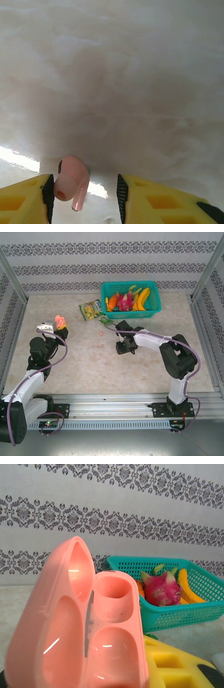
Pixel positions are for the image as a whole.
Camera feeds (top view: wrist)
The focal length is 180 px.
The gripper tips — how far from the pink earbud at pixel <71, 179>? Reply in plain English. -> Close to 0.8 cm.
